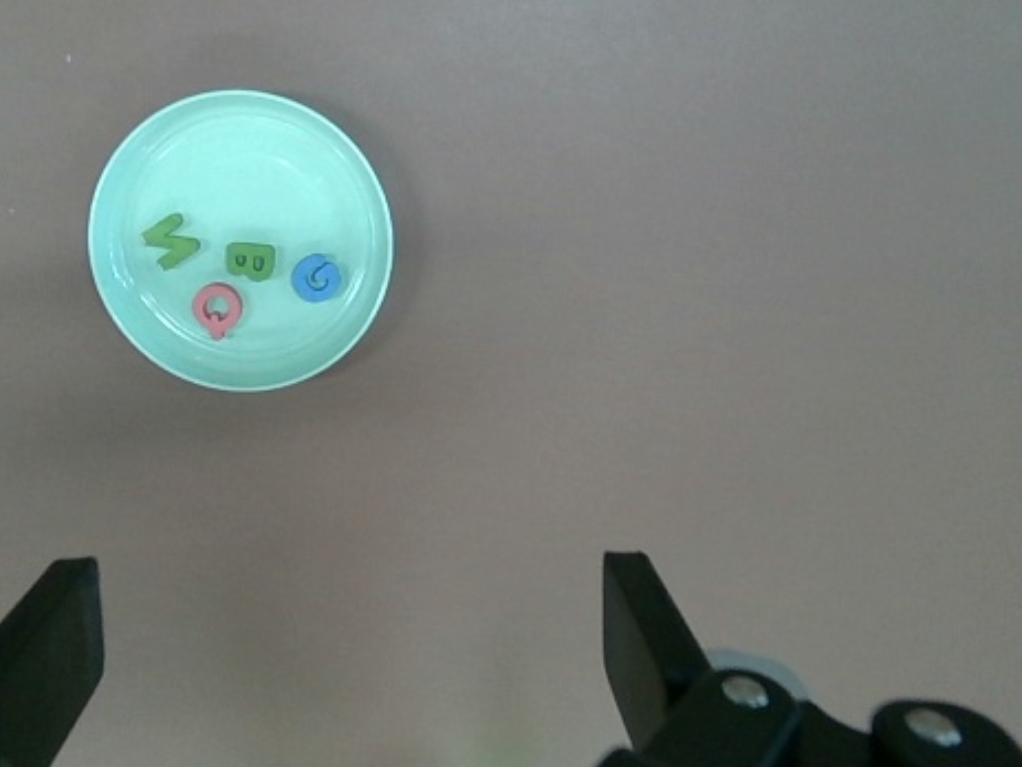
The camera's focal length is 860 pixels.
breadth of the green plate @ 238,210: 19.7 centimeters
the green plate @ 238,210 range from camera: 57.1 centimeters
